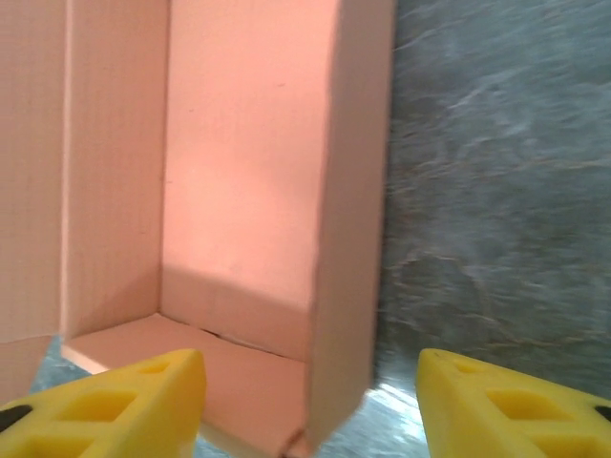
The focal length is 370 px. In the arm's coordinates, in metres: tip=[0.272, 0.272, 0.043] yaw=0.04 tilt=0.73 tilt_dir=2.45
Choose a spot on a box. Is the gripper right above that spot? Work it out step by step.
Box: at (192, 169)
Where the gripper would land: (356, 340)
Gap right in the image ≈ -0.072 m
Gap up in the image ≈ 0.059 m
Image right, in the arm's axes = (cos(yaw), sin(yaw)) = (cos(0.04), sin(0.04)) = (0.999, 0.040)
Image up, in the arm's axes = (-sin(yaw), cos(yaw)) = (-0.040, 0.999)
Move = gap right × image right + gap up × image up = -0.072 × (0.999, 0.040) + 0.059 × (-0.040, 0.999) = (-0.074, 0.056) m
Target = tip + move = (0.272, 0.272) + (-0.074, 0.056) = (0.198, 0.328) m
Distance to move = √((-0.074)² + 0.056²) = 0.093 m
Lined up (within 0.02 m)? 0.093 ≥ 0.02, so no
